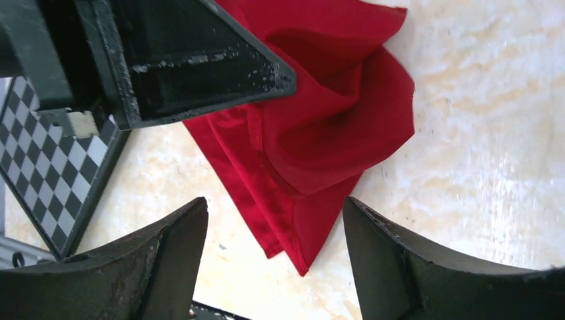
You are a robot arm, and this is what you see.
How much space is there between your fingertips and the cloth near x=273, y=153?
29 mm.
